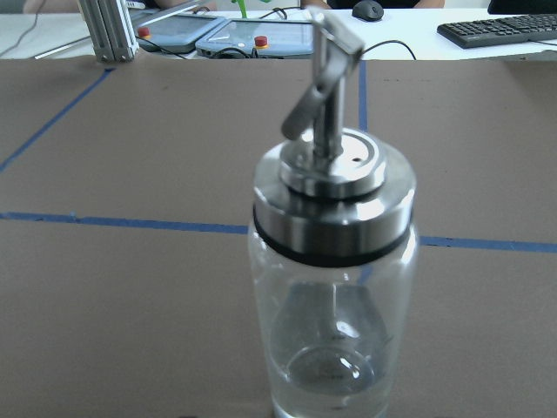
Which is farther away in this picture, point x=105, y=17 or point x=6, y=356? point x=105, y=17
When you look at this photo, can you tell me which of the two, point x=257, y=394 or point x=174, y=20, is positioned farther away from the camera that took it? point x=174, y=20
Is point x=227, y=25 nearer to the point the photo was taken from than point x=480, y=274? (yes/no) no
